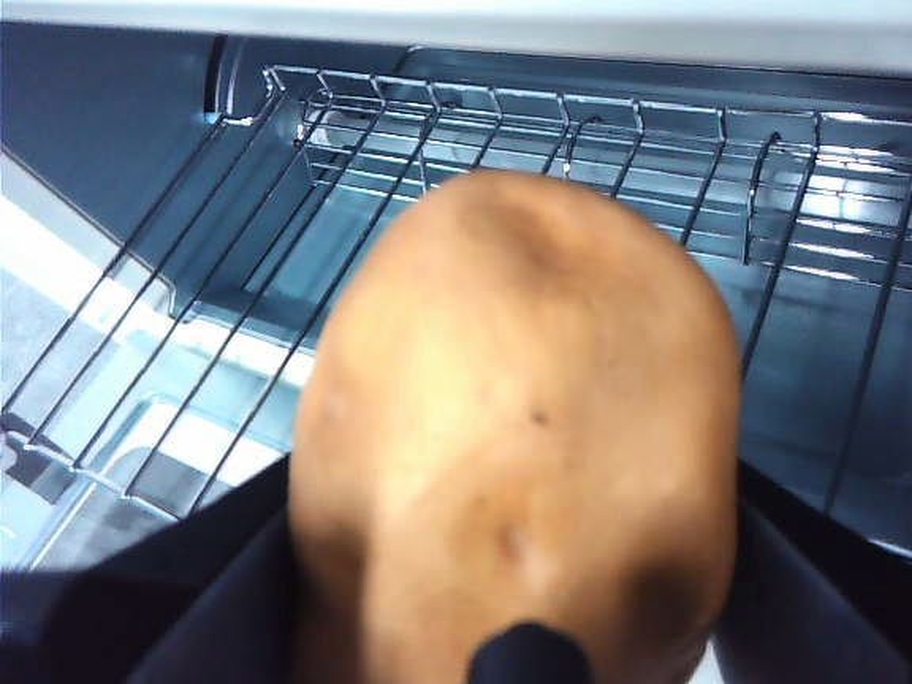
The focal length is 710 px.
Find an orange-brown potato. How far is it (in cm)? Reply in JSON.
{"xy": [515, 453], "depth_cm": 7.5}
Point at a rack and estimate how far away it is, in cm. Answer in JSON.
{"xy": [874, 205], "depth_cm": 26.9}
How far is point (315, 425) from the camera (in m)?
0.088
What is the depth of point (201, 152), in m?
0.279
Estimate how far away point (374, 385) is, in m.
0.081
